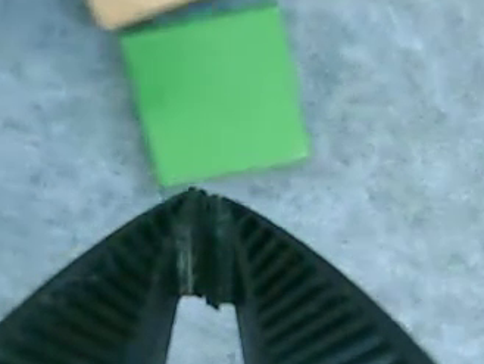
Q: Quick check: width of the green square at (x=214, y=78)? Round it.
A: Just about 4cm.
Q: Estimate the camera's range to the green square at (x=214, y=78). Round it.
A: Somewhere near 14cm.
